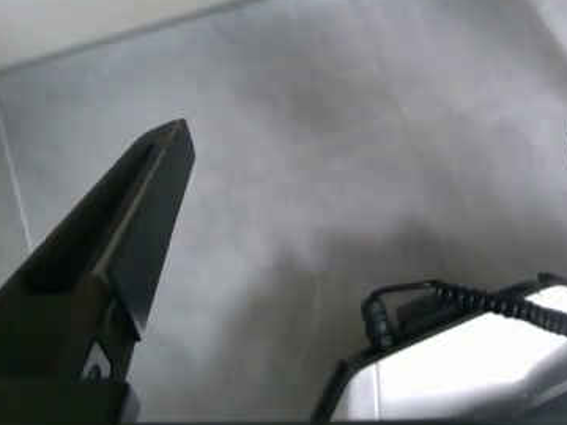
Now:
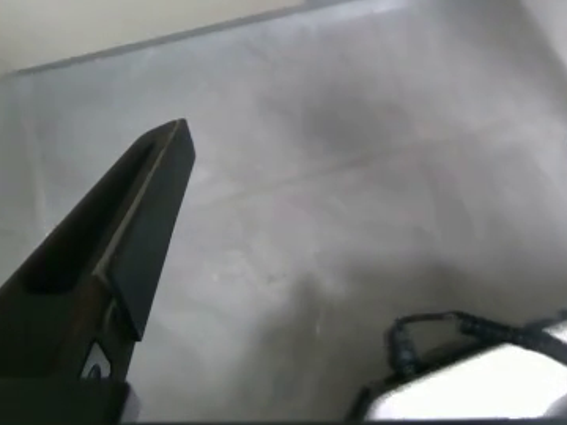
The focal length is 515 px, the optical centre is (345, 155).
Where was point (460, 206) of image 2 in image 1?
[452, 189]
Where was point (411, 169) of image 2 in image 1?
[401, 152]
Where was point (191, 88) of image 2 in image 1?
[169, 80]
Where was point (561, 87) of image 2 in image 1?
[551, 60]
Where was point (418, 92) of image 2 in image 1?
[404, 72]
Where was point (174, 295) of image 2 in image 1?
[164, 294]
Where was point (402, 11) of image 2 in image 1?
out of view
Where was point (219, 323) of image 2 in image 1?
[213, 320]
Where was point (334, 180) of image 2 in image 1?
[322, 168]
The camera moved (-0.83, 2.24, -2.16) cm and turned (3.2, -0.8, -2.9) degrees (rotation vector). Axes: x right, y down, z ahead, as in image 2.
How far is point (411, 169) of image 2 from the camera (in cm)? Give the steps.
In image 1: (401, 152)
Lens distortion: small
Corrected for the turn = (401, 152) rotated by (-3.2, 0.8, 2.9) degrees = (408, 184)
Parallax in y = 184 - 169 = 15 px
Pixels from centre = 184 - 155 = 29 px
Depth = (focal length * move down - pixels from centre * move ahead) / parallax = (515 * 2.24 - 29 * (-2.16)) / 15 = (1153.6 - (-62.64)) / 15 = 1216.24 / 15 = 81.1 cm
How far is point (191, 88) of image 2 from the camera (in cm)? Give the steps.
In image 1: (169, 80)
Lens distortion: small
Corrected for the turn = (169, 80) rotated by (-3.2, 0.8, 2.9) degrees = (181, 101)
Parallax in y = 101 - 88 = 13 px
Pixels from centre = 101 - 155 = -54 px
Depth = (focal length * move down - pixels from centre * move ahead) / parallax = (515 * 2.24 - (-54) * (-2.16)) / 13 = (1153.6 - 116.64) / 13 = 1036.96 / 13 = 79.8 cm
